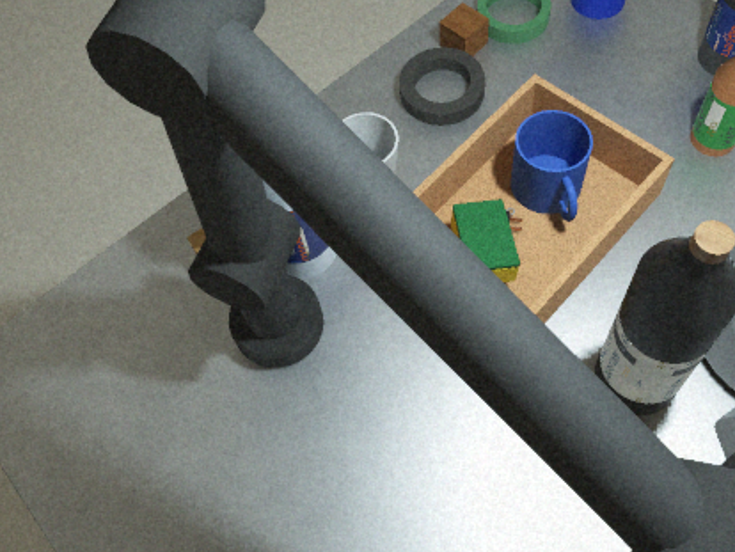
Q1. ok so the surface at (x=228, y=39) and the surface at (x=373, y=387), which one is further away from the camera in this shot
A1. surface at (x=373, y=387)

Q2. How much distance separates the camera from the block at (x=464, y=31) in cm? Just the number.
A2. 109

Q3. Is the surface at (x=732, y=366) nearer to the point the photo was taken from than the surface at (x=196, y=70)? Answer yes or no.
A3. No.

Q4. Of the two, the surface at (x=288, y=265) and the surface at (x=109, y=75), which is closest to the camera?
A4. surface at (x=109, y=75)

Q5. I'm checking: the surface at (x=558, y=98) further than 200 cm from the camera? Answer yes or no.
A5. No.

